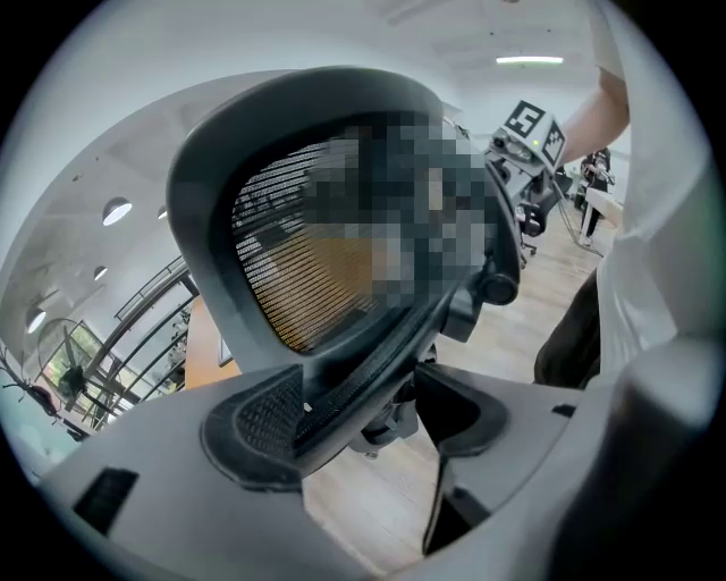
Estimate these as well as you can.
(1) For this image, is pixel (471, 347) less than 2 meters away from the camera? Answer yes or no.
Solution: Yes
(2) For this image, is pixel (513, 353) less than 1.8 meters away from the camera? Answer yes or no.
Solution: Yes
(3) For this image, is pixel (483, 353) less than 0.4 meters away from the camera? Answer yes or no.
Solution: No
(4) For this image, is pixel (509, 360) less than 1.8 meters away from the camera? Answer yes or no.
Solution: Yes
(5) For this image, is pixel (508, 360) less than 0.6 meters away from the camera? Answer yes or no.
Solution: No
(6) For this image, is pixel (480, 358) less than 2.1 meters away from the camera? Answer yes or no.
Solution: Yes
